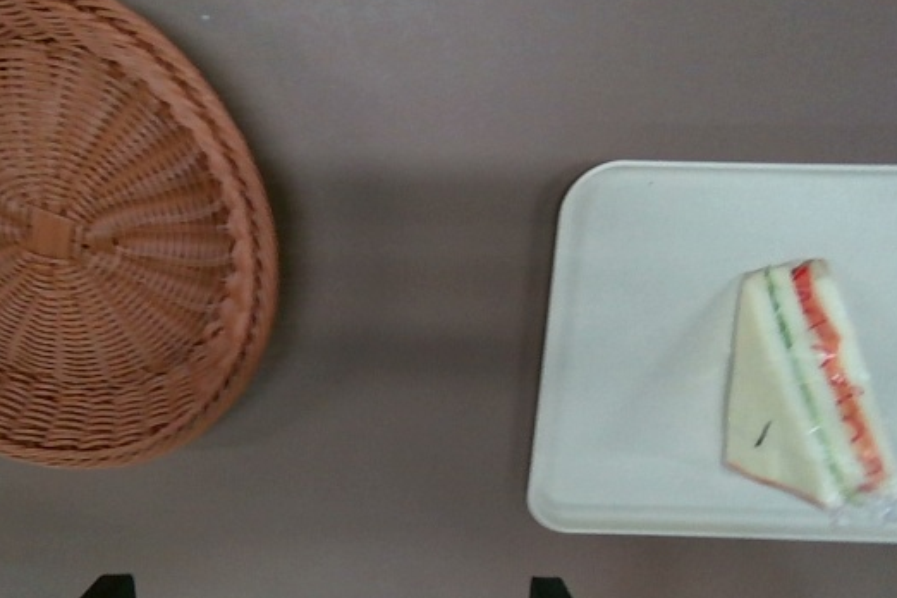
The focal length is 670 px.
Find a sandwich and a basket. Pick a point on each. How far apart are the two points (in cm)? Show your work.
Sandwich: at (805, 385), depth ≈ 37.8 cm
Basket: at (38, 234), depth ≈ 41.7 cm
Offset in the image plane ≈ 46.8 cm
Depth offset = 41.7 - 37.8 = 3.9 cm
Distance = √(offset in the image plane² + depth offset²) = √(46.8² + 3.9²) = 47.0 cm
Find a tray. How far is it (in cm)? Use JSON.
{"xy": [641, 329], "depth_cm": 43.5}
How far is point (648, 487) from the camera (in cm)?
48.5
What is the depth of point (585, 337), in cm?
43.9
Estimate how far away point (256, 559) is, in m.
0.533
